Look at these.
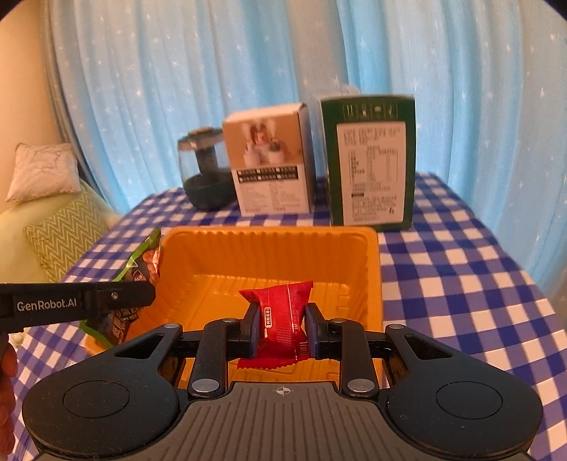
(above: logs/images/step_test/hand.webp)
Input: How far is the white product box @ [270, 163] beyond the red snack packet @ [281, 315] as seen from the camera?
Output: The gap is 0.302 meters.
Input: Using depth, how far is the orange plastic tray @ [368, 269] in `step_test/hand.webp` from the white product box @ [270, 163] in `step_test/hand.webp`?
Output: About 0.274 meters.
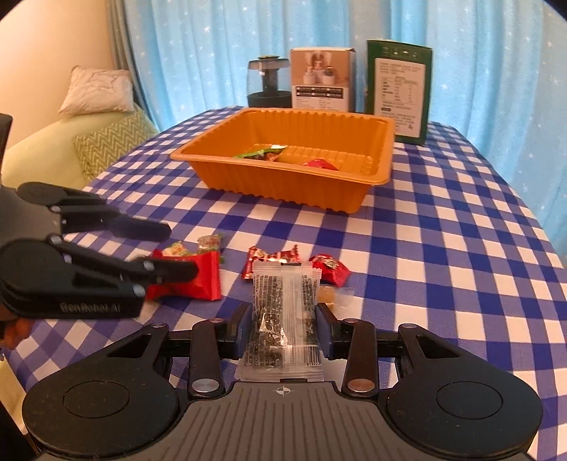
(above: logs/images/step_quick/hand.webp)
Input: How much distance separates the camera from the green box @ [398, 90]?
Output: Depth: 0.394 meters.
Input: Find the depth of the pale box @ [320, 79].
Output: The camera is 0.496 meters from the pale box @ [320, 79].
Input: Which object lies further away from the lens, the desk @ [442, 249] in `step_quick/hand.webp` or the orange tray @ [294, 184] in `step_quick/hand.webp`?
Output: The orange tray, by depth.
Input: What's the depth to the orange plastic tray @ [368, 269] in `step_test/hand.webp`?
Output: The depth is 0.234 meters.
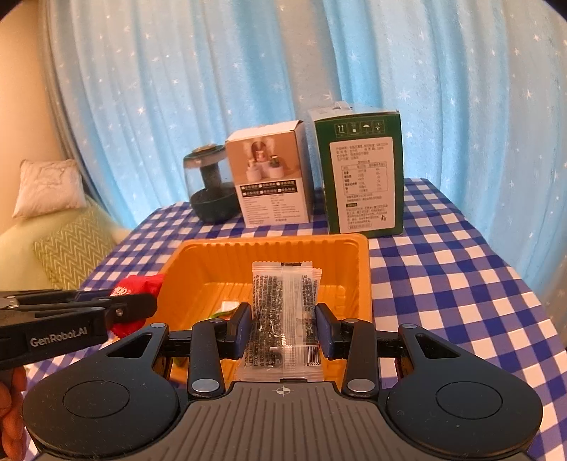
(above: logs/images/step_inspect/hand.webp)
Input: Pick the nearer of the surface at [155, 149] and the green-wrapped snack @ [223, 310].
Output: The green-wrapped snack @ [223, 310] is nearer.
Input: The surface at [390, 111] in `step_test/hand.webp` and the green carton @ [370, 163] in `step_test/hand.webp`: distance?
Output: Around 0.077 meters, point to point.
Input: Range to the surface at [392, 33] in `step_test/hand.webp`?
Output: It's roughly 0.412 meters from the lens.
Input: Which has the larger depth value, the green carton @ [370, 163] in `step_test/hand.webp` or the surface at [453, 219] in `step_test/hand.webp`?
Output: The surface at [453, 219] in `step_test/hand.webp` lies farther out.
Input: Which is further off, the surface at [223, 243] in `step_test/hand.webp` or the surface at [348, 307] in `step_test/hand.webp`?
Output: The surface at [223, 243] in `step_test/hand.webp`.
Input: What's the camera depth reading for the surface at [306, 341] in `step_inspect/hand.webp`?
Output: That's 0.126 meters.
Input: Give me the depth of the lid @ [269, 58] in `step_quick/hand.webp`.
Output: About 0.543 meters from the camera.
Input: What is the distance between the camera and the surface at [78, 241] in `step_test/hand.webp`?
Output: Around 0.931 meters.
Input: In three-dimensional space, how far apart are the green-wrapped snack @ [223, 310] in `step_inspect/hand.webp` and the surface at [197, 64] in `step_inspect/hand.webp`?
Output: I get 0.752 meters.
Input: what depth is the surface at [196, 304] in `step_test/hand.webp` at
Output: I'd say 0.319 meters.
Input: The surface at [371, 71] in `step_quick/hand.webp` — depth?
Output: That's 0.387 meters.
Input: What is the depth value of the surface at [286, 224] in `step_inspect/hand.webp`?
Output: I'd say 0.521 meters.
